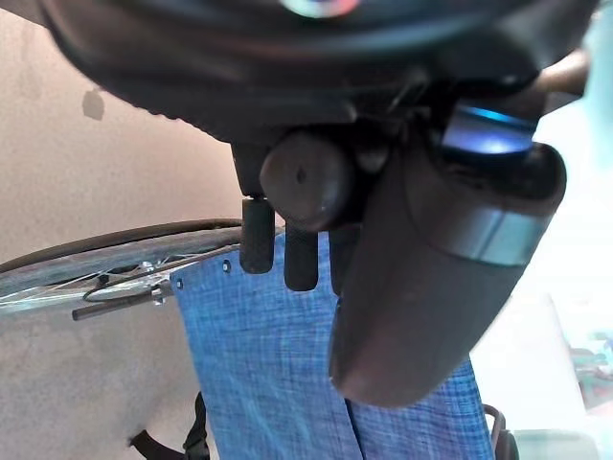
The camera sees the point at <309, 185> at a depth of 6.3 cm.
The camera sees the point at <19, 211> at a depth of 44.4 cm.
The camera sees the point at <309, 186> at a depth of 6.3 cm.
